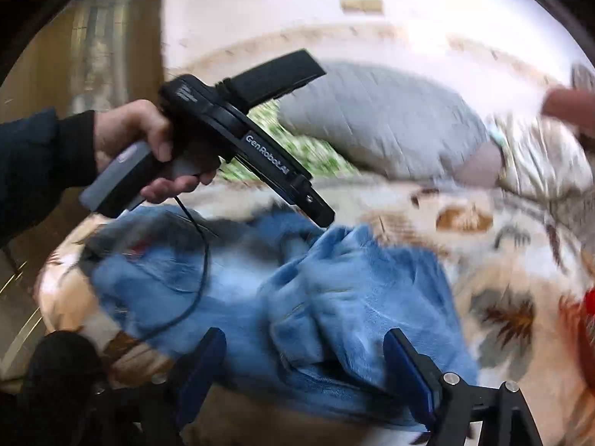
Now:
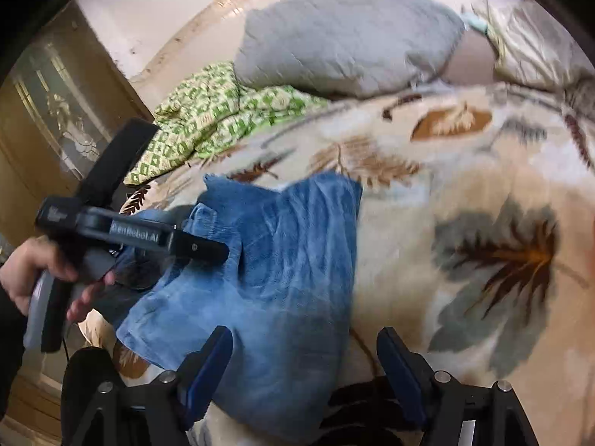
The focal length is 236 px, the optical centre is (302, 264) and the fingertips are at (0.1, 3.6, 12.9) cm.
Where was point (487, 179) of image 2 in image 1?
[502, 270]
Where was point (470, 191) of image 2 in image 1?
[493, 276]
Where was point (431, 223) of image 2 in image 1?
[469, 292]
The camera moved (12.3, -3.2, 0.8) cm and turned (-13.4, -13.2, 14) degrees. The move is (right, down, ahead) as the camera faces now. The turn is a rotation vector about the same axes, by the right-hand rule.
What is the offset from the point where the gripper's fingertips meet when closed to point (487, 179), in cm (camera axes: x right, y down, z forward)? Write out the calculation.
In image 1: (502, 270)
Lens distortion: too large to triangulate
Estimated depth ≈ 12.5 cm
Right of the camera ≈ 13.6 cm
Down from the camera ≈ -6.2 cm
From the fingertips = (right, down, depth) - fingertips = (13.6, -6.2, 12.5) - (0.1, 3.6, 12.9) = (13.5, -9.8, -0.4) cm
Would closing now pinch that exact spot? no
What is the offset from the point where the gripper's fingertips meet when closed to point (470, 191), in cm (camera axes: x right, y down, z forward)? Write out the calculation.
In image 1: (493, 276)
Lens distortion: too large to triangulate
Estimated depth ≈ 13.0 cm
Right of the camera ≈ 11.9 cm
Down from the camera ≈ -5.2 cm
From the fingertips = (right, down, depth) - fingertips = (11.9, -5.2, 13.0) - (0.1, 3.6, 12.9) = (11.8, -8.8, 0.1) cm
Would closing now pinch that exact spot? no
